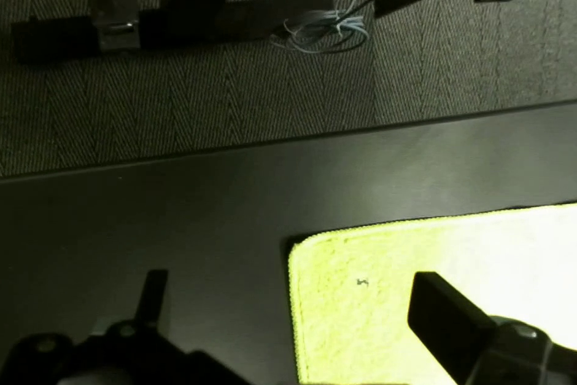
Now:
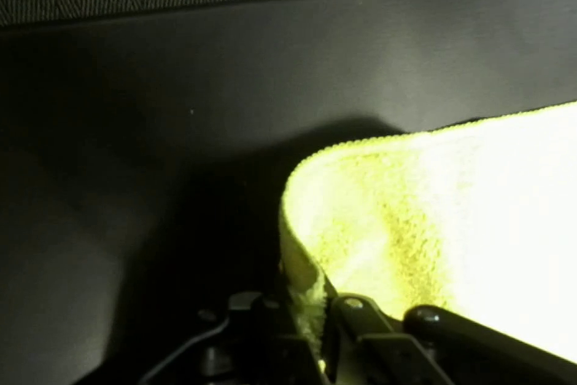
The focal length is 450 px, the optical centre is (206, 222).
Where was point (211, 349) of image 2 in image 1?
on the gripper
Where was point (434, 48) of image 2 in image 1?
[553, 148]
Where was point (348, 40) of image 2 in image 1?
[497, 143]
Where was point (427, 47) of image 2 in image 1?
[549, 147]
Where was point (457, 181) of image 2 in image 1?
[575, 236]
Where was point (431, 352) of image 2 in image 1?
on the gripper
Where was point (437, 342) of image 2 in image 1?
on the gripper
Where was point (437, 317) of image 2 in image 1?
on the gripper
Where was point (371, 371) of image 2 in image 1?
on the gripper
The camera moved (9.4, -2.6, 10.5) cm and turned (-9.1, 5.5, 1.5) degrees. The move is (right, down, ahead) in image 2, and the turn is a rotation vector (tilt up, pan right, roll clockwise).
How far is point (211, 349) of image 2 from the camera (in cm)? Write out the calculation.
Match in image 1: it moves with the camera, so can't triangulate
Depth by eye ≈ 11.6 cm
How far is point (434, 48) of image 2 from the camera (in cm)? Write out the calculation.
Match in image 1: (553, 148)
Lens distortion: small
With the camera's turn undone = (553, 148) rotated by (9.1, -5.5, -1.5) degrees = (498, 71)
Shift in x = 498 - 434 = 64 px
Pixels from centre = 498 - 206 = 292 px
Depth = (focal length · move right - pixels from centre · move ahead) / shift = (450 · 9.4 - 292 · 10.5) / 64 = (4230 - 3066) / 64 = 1164 / 64 = 18.2 cm
